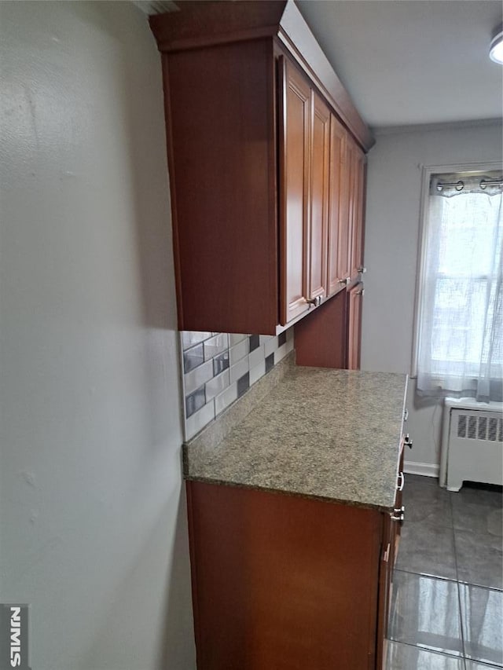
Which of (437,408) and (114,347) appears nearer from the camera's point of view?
(114,347)

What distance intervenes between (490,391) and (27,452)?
9.58ft

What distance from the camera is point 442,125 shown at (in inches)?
106

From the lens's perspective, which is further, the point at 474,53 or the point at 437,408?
the point at 437,408

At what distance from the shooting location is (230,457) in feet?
4.90

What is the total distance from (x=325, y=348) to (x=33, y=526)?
6.45ft

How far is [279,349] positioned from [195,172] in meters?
1.33

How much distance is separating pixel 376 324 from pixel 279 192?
7.06ft

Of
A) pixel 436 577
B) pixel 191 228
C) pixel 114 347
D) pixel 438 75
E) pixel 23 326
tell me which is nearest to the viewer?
pixel 23 326

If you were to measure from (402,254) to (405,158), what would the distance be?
61 cm

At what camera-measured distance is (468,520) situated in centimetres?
268

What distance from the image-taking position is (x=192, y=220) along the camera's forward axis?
122 centimetres

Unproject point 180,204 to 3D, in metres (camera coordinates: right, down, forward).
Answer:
(-0.20, -0.36, 1.22)

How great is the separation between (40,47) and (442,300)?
9.00 ft

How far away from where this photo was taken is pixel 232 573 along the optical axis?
1423 mm

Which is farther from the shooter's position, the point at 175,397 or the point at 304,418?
the point at 304,418

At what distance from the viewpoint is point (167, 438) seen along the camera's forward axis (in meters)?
1.26

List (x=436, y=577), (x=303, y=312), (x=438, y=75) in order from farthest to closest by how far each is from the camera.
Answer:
(x=436, y=577) > (x=438, y=75) > (x=303, y=312)

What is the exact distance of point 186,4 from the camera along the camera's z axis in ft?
3.41

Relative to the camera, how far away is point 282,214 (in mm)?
1175

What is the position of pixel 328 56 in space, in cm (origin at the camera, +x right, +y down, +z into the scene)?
(28, -102, 160)

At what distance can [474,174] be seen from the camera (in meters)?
2.75

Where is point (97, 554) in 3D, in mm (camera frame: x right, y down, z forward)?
(-343, 489, 975)
